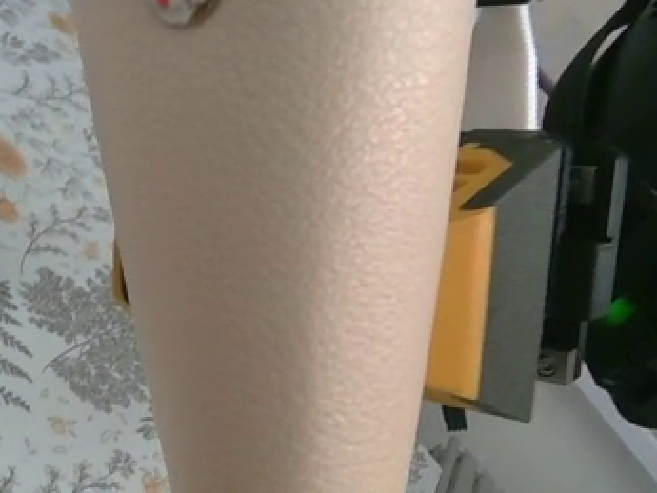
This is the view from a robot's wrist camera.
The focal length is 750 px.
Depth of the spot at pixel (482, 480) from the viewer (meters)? 0.799 meters
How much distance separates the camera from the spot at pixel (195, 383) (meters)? 0.050 meters
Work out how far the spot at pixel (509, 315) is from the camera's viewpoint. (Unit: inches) 5.7 inches
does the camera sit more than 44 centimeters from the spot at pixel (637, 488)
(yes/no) Yes
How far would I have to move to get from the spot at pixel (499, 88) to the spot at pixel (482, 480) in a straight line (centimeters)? 67.6 centimeters
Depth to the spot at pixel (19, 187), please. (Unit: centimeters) 50.8 centimeters
